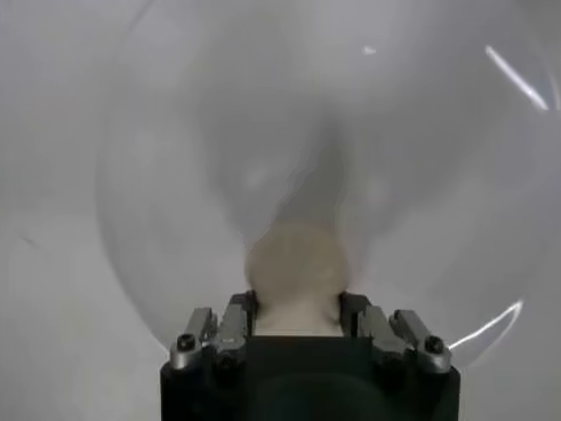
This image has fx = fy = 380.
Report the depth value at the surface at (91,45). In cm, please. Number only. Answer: 25.9
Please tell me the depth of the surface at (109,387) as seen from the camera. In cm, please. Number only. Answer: 27.0
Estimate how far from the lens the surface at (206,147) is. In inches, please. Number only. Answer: 10.1
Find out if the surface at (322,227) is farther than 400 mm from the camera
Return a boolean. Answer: False
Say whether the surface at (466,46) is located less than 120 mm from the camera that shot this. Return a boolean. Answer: False
